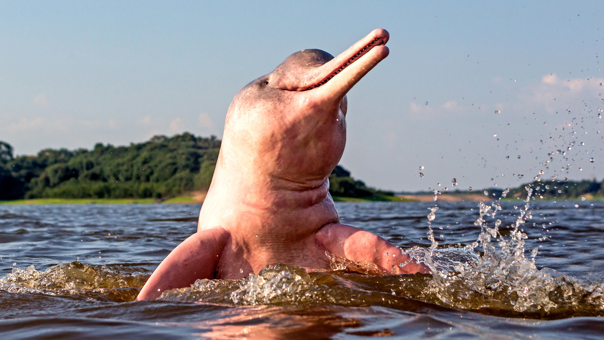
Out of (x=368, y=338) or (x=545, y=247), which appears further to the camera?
(x=545, y=247)

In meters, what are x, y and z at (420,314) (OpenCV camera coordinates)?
(0.70, 0.86, 3.25)

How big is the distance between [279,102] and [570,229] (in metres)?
9.02

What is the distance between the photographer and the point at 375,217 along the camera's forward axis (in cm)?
1677

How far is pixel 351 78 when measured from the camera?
3590mm

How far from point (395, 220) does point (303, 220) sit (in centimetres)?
1067

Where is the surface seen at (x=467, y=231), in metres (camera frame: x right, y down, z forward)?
(3.24, 1.21, 10.73)

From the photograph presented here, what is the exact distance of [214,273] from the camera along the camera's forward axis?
4.16 m

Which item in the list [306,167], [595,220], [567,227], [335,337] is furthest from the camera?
[595,220]

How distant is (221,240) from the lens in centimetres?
412

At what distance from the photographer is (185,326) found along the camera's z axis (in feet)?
9.96

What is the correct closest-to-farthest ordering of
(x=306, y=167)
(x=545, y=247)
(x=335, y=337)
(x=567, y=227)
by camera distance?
(x=335, y=337) → (x=306, y=167) → (x=545, y=247) → (x=567, y=227)

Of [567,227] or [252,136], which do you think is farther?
[567,227]

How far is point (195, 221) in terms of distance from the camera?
14.4 metres

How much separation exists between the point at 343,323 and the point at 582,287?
6.94 ft

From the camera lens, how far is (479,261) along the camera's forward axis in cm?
446

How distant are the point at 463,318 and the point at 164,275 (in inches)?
78.6

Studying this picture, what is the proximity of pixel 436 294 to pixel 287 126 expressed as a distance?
157cm

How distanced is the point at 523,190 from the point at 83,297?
3833 millimetres

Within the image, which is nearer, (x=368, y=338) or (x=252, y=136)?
(x=368, y=338)

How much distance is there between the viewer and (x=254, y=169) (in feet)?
13.5

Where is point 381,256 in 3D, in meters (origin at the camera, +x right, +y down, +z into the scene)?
(0.61, 0.67, 4.22)

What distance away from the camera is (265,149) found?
3980 millimetres
